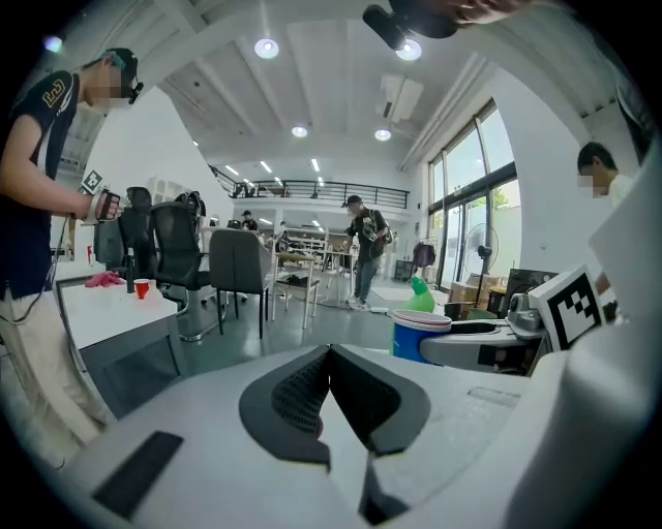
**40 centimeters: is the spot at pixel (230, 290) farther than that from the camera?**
yes

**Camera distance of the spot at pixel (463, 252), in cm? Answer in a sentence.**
Looking through the camera, the spot at pixel (463, 252) is about 298.9 centimeters away.

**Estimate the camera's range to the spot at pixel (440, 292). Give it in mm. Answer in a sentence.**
The camera sees the spot at pixel (440, 292) at a depth of 3469 millimeters.

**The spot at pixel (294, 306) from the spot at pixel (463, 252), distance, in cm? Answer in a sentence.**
The real-world distance between the spot at pixel (294, 306) and the spot at pixel (463, 252) is approximately 383.6 centimeters.

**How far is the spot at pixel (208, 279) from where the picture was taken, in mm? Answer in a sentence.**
The spot at pixel (208, 279) is at a depth of 995 millimeters.

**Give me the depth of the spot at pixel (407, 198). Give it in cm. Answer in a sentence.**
The estimated depth of the spot at pixel (407, 198) from the camera is 549.0 centimeters.

